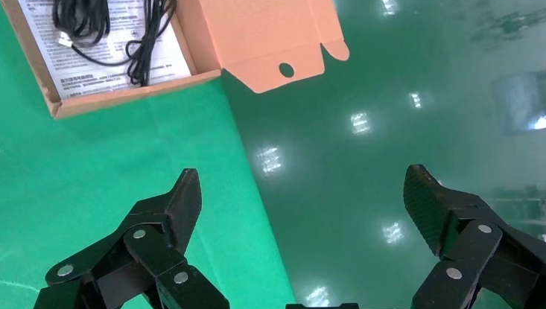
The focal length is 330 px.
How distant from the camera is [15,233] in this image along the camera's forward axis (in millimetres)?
306

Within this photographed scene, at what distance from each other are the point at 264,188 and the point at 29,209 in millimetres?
285

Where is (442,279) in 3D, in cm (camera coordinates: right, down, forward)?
(4.2, 3.1, 7.8)

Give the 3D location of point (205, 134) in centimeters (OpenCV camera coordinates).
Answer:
(-9.1, -2.7, 44.2)

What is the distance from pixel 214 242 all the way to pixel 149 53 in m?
0.253

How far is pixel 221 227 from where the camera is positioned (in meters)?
0.441

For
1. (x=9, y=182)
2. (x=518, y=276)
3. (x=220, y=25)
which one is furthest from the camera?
(x=220, y=25)

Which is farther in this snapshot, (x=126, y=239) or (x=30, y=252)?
(x=30, y=252)

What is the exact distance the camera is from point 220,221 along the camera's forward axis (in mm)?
441

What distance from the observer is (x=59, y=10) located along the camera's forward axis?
13.85 inches

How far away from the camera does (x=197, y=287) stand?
80mm

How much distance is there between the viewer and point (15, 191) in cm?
31.0

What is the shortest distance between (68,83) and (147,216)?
0.311 meters

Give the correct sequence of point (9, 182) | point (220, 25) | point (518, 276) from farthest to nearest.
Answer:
point (220, 25), point (9, 182), point (518, 276)

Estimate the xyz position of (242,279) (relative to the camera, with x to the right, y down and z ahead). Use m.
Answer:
(-0.043, 0.175, 0.452)

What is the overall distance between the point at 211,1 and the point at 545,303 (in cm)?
42.6

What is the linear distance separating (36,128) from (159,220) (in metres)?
0.298

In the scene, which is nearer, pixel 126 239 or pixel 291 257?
pixel 126 239

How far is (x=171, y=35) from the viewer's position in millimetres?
429

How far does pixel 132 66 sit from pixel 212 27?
0.107 m

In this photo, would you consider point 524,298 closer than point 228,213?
Yes

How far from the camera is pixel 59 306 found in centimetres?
7.6

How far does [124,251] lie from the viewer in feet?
0.331
